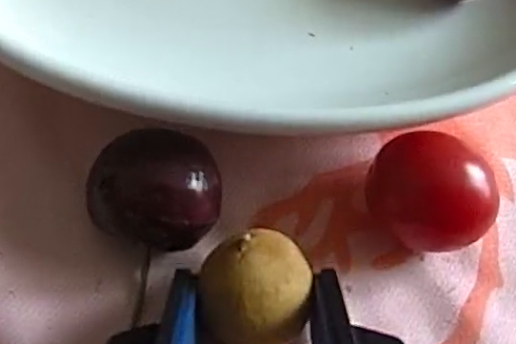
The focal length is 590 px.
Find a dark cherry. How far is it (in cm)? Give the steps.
Position in the image: (155, 187)
Edges: (101, 150), (211, 229)
Apparent size = sqrt((211 - 101)^2 + (229 - 150)^2) = 135 px
Actual size ≈ 2.9 cm
Depth = focal length * actual size / apparent size = 590 * 2.9 / 135 = 12.7 cm
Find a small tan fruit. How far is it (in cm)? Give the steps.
Position in the image: (255, 304)
Edges: (201, 295), (311, 287)
Apparent size = sqrt((311 - 201)^2 + (295 - 287)^2) = 110 px
Actual size ≈ 2.2 cm
Depth = focal length * actual size / apparent size = 590 * 2.2 / 110 = 11.8 cm
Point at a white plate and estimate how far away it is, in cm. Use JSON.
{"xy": [215, 37], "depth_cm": 16.2}
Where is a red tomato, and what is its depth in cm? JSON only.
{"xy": [431, 192], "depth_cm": 12.6}
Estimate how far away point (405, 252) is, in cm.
14.1
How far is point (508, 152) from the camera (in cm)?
15.9
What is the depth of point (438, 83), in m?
0.147
